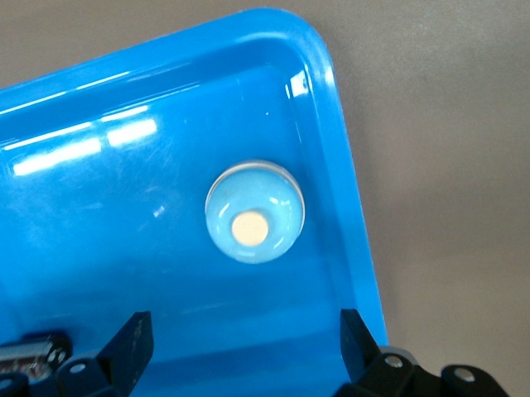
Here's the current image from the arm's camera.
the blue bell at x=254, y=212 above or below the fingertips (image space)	Above.
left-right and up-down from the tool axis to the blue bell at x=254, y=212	Right by 0.4 centimetres, then up by 5.2 centimetres.
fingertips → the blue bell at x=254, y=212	5.4 centimetres.
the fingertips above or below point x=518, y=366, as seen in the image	Above.
